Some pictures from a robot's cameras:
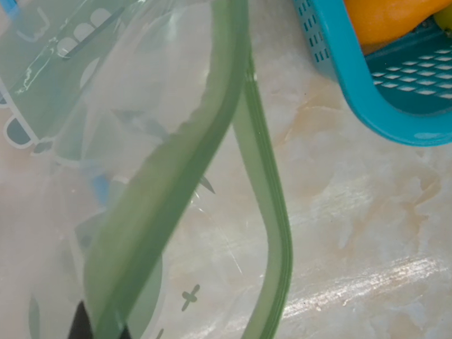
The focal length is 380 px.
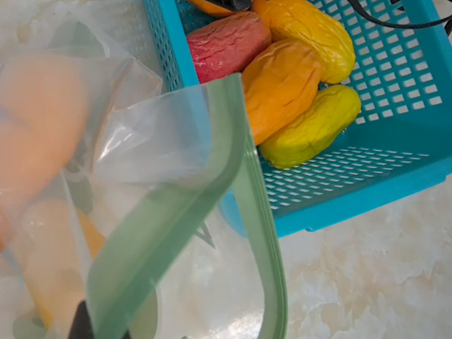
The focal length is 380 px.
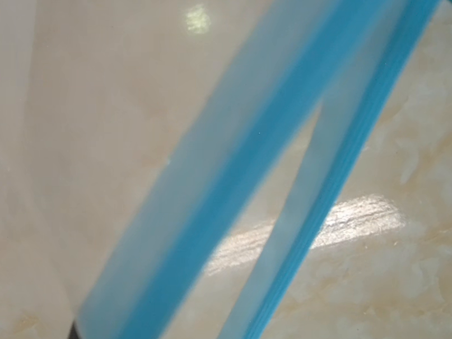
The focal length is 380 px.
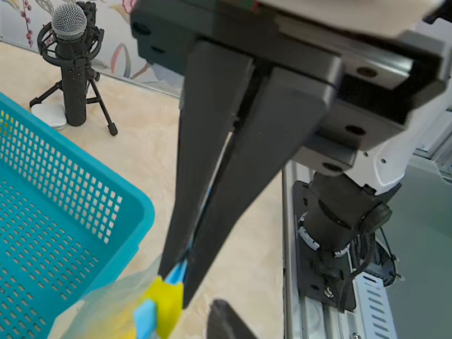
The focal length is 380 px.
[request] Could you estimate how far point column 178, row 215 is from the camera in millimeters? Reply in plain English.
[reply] Point column 178, row 215 has a depth from the camera of 122 mm.
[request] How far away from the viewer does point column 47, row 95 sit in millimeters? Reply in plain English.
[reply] Measured from the camera, point column 47, row 95 is 637 mm away.
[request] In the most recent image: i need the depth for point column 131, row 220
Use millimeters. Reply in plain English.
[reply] The z-distance from the camera to point column 131, row 220 is 469 mm.
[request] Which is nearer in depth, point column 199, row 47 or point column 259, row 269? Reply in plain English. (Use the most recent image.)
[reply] Checking point column 199, row 47 against point column 259, row 269, the one with less depth is point column 199, row 47.
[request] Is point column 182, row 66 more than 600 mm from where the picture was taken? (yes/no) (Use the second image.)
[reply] no
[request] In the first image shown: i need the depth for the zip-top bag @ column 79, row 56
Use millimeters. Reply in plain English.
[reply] The z-distance from the camera to the zip-top bag @ column 79, row 56 is 263 mm.
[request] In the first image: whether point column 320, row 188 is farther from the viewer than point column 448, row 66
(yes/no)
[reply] yes
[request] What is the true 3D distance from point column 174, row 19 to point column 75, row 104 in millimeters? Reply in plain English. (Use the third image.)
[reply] The distance of point column 174, row 19 from point column 75, row 104 is about 77 mm.
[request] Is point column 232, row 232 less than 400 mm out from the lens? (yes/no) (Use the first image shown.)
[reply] yes
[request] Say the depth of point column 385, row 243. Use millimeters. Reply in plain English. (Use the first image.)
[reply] The distance between the camera and point column 385, row 243 comes out to 321 mm.
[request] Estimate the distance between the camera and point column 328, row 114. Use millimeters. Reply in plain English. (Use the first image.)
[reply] The distance between the camera and point column 328, row 114 comes out to 304 mm.
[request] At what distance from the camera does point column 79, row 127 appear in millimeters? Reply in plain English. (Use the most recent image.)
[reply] Along the camera's viewing axis, point column 79, row 127 is 642 mm out.
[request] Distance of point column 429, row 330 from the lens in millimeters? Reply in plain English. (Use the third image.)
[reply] From where the picture was taken, point column 429, row 330 is about 309 mm away.
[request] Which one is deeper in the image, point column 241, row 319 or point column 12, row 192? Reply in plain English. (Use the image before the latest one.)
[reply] Between point column 12, row 192 and point column 241, row 319, the greater distance from the camera belongs to point column 241, row 319.
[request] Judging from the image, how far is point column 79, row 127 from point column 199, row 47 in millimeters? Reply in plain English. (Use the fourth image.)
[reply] Point column 79, row 127 and point column 199, row 47 sit about 581 mm from each other.
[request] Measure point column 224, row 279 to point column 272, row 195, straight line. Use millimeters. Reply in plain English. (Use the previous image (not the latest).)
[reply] Going straight from point column 224, row 279 to point column 272, row 195 covers 58 mm.
